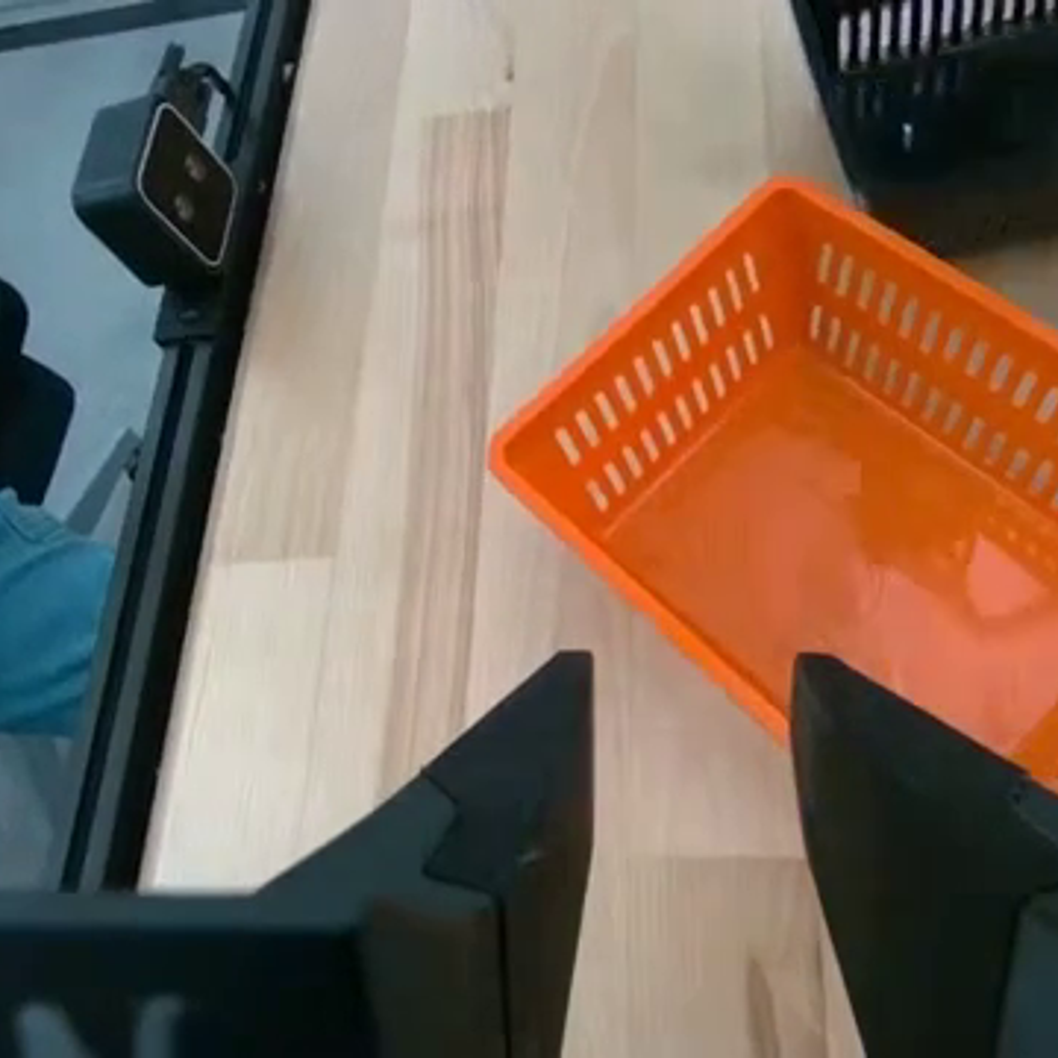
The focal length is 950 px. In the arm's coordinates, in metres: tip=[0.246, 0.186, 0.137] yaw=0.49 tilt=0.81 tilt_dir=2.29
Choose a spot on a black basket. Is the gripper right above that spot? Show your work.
Black basket: at (1015, 107)
Going straight down, the gripper lands at: (778, 838)
Gap right in the image ≈ 0.094 m
Gap up in the image ≈ 0.229 m
Image right, in the arm's axes = (cos(yaw), sin(yaw)) = (cos(0.49), sin(0.49)) = (0.882, 0.471)
Image up, in the arm's axes = (-sin(yaw), cos(yaw)) = (-0.471, 0.882)
Move = gap right × image right + gap up × image up = 0.094 × (0.882, 0.471) + 0.229 × (-0.471, 0.882) = (-0.025, 0.246) m
Target = tip + move = (0.246, 0.186) + (-0.025, 0.246) = (0.221, 0.432) m
Length of the move = √((-0.025)² + 0.246²) = 0.247 m
Lined up (within 0.02 m)? 0.247 ≥ 0.02, so no
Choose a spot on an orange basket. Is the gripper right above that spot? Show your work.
Orange basket: at (865, 480)
Going straight down, the gripper lands at: (778, 838)
Gap right in the image ≈ 0.031 m
Gap up in the image ≈ 0.099 m
Image right, in the arm's axes = (cos(yaw), sin(yaw)) = (cos(0.49), sin(0.49)) = (0.882, 0.471)
Image up, in the arm's axes = (-sin(yaw), cos(yaw)) = (-0.471, 0.882)
Move = gap right × image right + gap up × image up = 0.031 × (0.882, 0.471) + 0.099 × (-0.471, 0.882) = (-0.019, 0.102) m
Target = tip + move = (0.246, 0.186) + (-0.019, 0.102) = (0.227, 0.288) m
Length of the move = √((-0.019)² + 0.102²) = 0.104 m
Lined up (within 0.02 m)? 0.104 ≥ 0.02, so no
